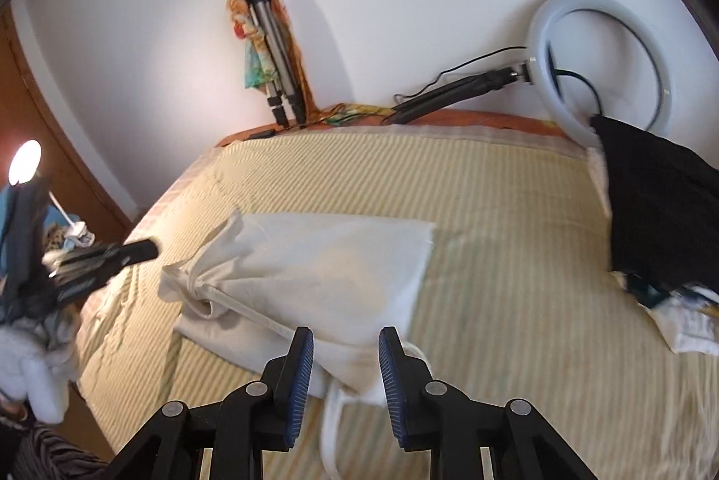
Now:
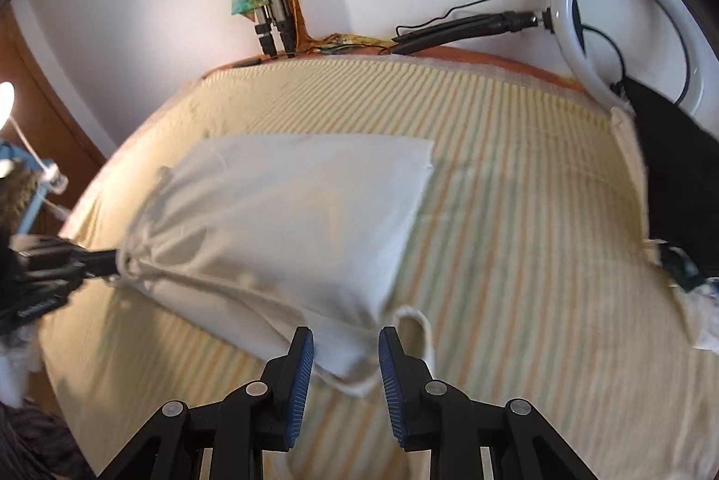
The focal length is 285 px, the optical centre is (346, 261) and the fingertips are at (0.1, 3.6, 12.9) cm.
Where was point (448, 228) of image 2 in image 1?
[445, 288]
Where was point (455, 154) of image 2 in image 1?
[450, 224]
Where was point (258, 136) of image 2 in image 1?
[286, 214]
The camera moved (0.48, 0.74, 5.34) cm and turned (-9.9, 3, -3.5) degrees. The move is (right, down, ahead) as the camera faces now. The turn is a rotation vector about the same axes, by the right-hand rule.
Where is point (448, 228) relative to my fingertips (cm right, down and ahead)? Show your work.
Match in image 1: (445, 288)
Lens distortion: small
Without the rotation = (445, 288) rotated by (9.9, -3, 3.5) degrees = (428, 244)
Shift in x = 428 - 448 = -20 px
Pixels from centre = 428 - 346 = 82 px
Depth = (focal length * move right - pixels from centre * move ahead) / shift = (285 * 0.48 - 82 * 5.34) / (-20) = (136.8 - 437.88) / (-20) = -301.08 / (-20) = 15.1 cm
Right of the camera: about 5.7 cm
Down from the camera: about -1.8 cm
From the fingertips = (right, down, depth) - fingertips = (5.7, -1.8, 15.1) - (0.1, 3.6, 12.9) = (5.6, -5.4, 2.2) cm
Between the fingers? no
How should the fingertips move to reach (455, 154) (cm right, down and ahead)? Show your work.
Match in image 1: (450, 224)
Lens distortion: too large to triangulate
Estimated depth: about 18.5 cm
Right of the camera: about 7.9 cm
Down from the camera: about -7.7 cm
From the fingertips = (right, down, depth) - fingertips = (7.9, -7.7, 18.5) - (0.1, 3.6, 12.9) = (7.8, -11.3, 5.6) cm
Between the fingers? no
